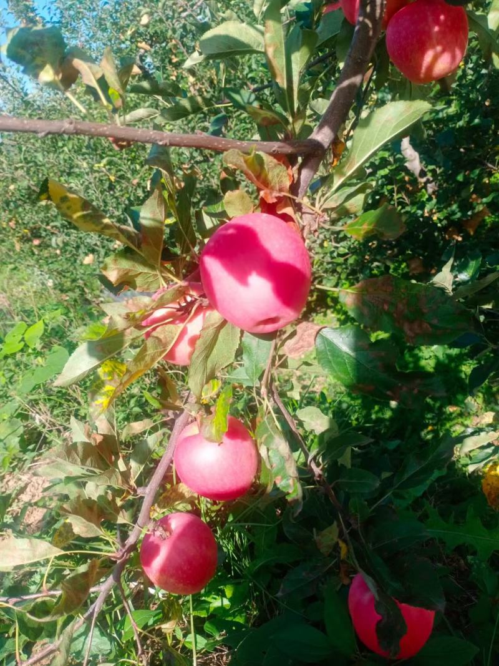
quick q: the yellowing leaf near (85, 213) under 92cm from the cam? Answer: yes
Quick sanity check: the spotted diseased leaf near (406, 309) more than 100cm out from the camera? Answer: no
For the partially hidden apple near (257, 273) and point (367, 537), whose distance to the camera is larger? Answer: point (367, 537)
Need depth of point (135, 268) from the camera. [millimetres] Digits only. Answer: 442
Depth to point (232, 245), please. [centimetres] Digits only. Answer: 40.4
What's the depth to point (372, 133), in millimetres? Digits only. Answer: 436
